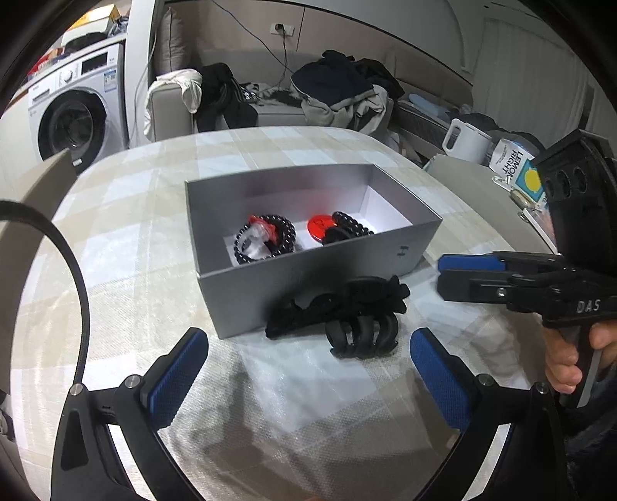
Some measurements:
What's the distance between the surface at (328, 325) and the surface at (307, 76), in centimeters?
142.1 cm
Check: the surface at (383, 314) nearer than 6 cm to camera?
No
Quick one: depth of the surface at (366, 344), in centimeters?
13.3 cm
how far the surface at (417, 198) from the surface at (138, 321)
I need it in centimeters.
24.9 cm
How far away does the surface at (328, 325) sit from the point where this was shot, in centimeters?
14.2 cm
How far is the surface at (417, 198) from me, looking through this camera, in centimeters?
19.0 cm
farther from camera: the surface at (138, 321) than the surface at (307, 76)?
No
For this image, determine the depth of the surface at (251, 234). I need it in centimeters.
18.6 cm
